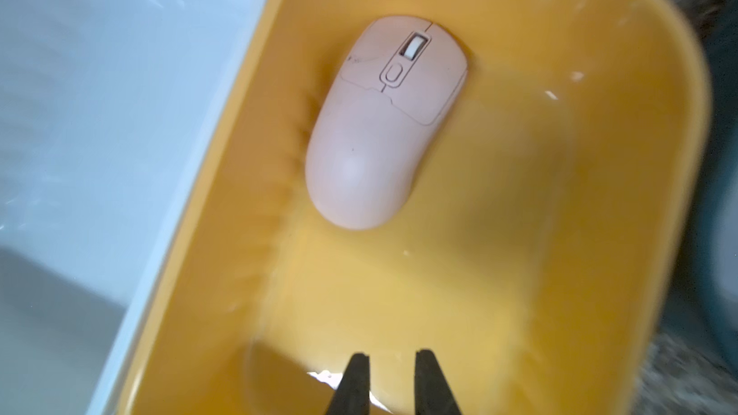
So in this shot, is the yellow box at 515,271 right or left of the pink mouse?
right
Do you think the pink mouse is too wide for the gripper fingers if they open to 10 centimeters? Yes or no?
no
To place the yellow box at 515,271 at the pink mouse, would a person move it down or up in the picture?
up
